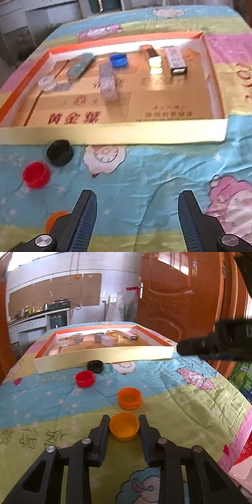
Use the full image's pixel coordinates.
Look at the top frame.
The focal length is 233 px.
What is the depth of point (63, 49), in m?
0.413
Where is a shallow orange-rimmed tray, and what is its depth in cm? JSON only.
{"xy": [106, 134], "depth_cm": 24.1}
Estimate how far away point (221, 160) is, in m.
0.216
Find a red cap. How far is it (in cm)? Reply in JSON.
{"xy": [36, 174], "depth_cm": 23.4}
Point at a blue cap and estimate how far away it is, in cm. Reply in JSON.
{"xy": [119, 61], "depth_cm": 36.2}
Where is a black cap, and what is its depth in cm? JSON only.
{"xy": [60, 153], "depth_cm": 24.5}
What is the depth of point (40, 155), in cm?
26.1
